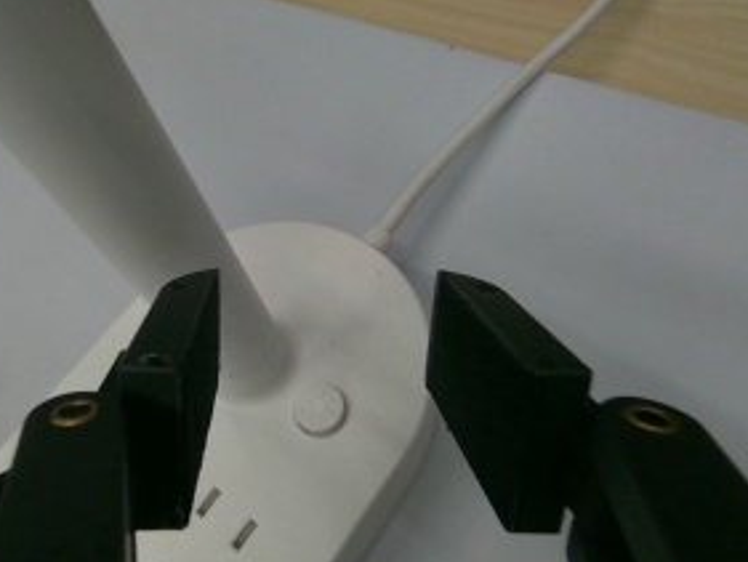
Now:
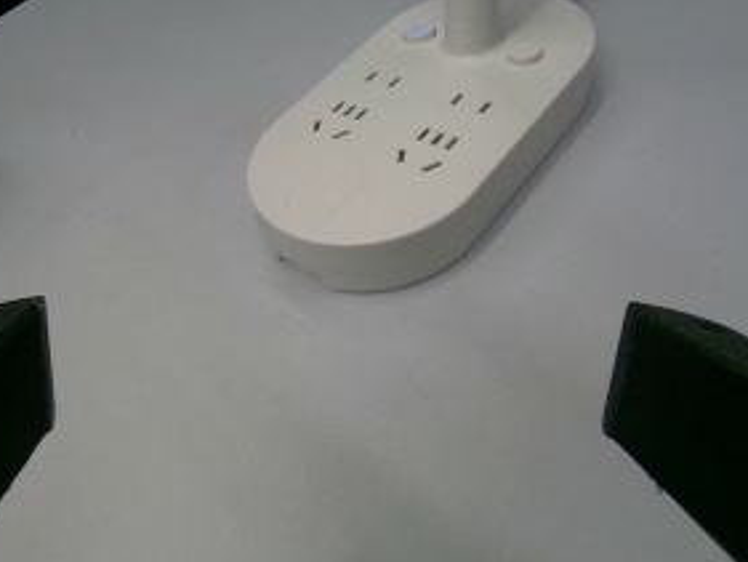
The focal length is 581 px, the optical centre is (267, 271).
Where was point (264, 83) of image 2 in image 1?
[31, 309]
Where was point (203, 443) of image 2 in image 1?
out of view
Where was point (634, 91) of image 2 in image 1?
hidden
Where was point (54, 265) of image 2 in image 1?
out of view
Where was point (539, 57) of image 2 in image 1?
[343, 420]
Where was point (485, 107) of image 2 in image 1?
[247, 529]
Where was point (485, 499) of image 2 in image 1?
out of view
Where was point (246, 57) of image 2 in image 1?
[19, 249]
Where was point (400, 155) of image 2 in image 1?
out of view
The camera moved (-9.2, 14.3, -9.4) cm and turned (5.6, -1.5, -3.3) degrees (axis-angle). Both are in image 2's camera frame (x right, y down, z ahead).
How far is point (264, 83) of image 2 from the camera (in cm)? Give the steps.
In image 1: (31, 309)
Lens distortion: small
Corrected for the turn = (31, 309) rotated by (-5.6, 1.5, 3.3) degrees = (43, 353)
Disparity in y = 353 − 83 = 270 px
Pixels from centre = 353 − 271 = 82 px
Depth = (focal length × move down − pixels from centre × move ahead) ÷ disparity = (581 × 14.3 − 82 × (-9.4)) ÷ 270 = (8308.3 − (-770.8)) ÷ 270 = 9079.1 ÷ 270 = 33.6 cm
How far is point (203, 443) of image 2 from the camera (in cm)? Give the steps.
In image 1: out of view, so can't triangulate
Depth by eye ≈ 20.7 cm
